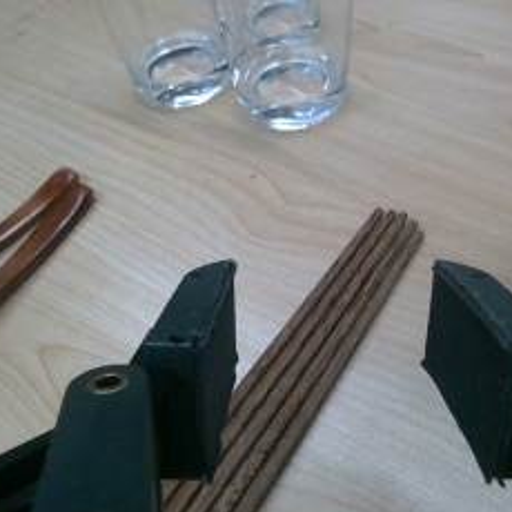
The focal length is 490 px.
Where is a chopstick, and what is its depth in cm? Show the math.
Pixel: (288, 384)
Opposite edges: (263, 356), (323, 400)
Apparent size = √((323 − 263)² + (400 − 356)²) = 74 px
Actual size ≈ 2.8 cm
Depth = focal length × actual size / apparent size = 490 × 2.8 / 74 = 18.5 cm
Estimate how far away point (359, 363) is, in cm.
18.4
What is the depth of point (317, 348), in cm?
18.5
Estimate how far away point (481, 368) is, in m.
0.081
